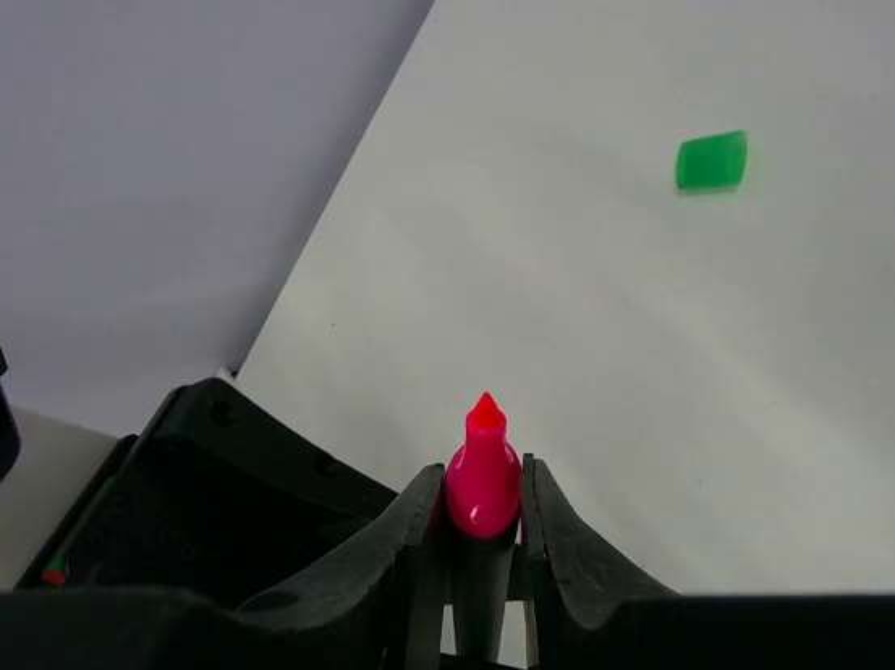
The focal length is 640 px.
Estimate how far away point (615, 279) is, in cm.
34.5
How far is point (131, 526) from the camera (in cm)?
15.8
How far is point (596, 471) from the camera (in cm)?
33.2
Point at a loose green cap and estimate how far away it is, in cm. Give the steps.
Location: (711, 161)
Edges: (675, 167), (747, 159)
Span in pixels = √((747 - 675)² + (167 - 159)²) = 72 px
Physical span ≈ 3.4 cm
Depth = focal length × physical span / span in pixels = 640 × 3.4 / 72 = 30.2 cm
